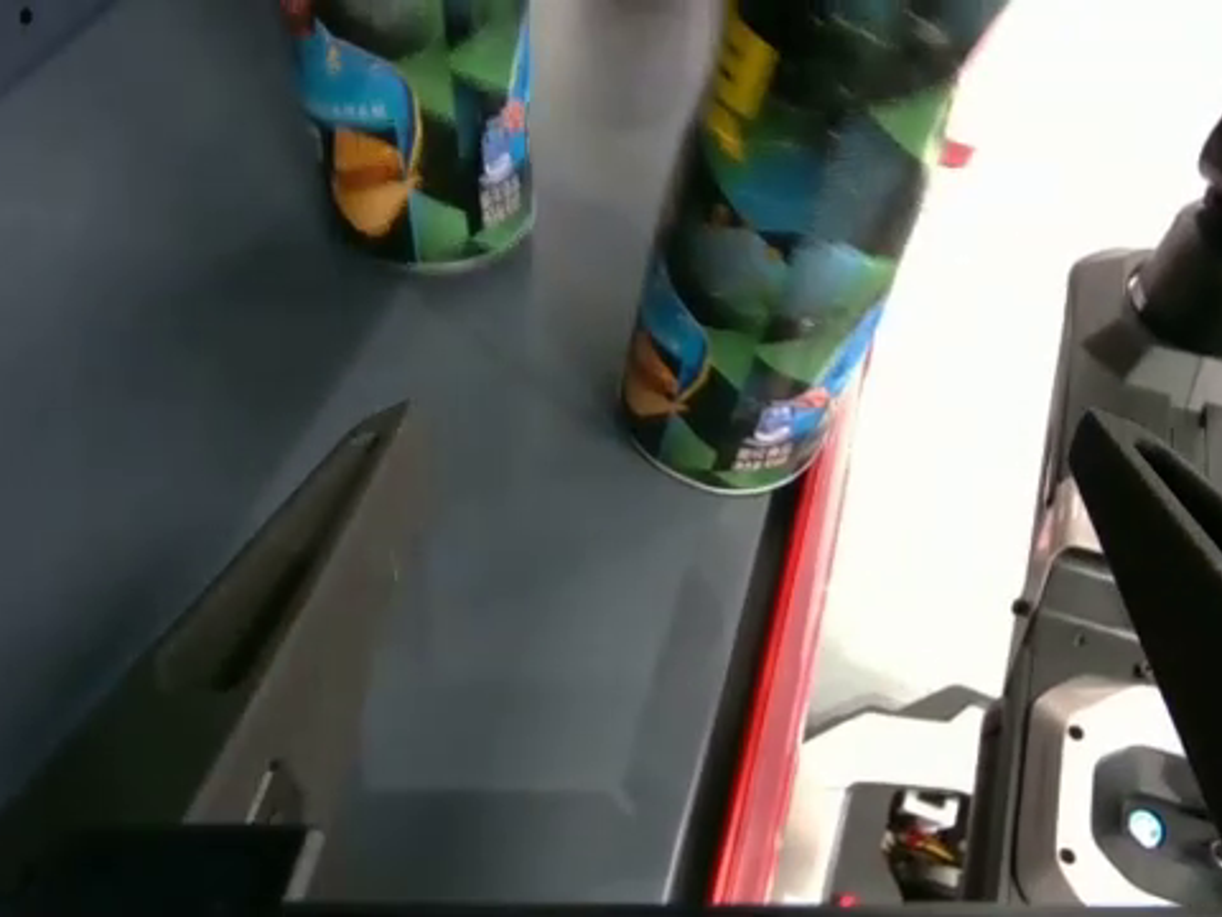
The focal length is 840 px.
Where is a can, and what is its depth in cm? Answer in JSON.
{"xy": [413, 64], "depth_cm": 20.5}
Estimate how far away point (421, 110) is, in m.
0.22
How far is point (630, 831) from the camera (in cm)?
18.7
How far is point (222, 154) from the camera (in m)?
0.27
